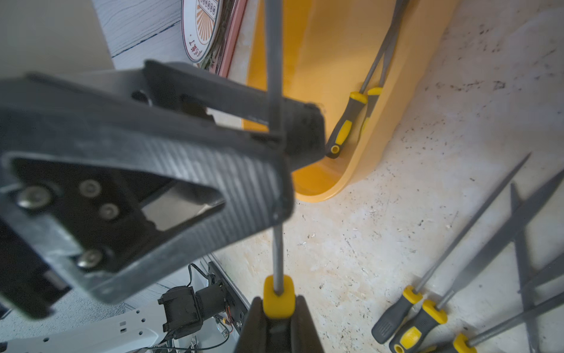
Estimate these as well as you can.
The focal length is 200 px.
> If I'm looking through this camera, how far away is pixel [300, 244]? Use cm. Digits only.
27.5
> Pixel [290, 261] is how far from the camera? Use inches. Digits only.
11.6
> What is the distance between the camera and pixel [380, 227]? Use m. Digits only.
0.190
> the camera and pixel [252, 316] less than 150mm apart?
yep
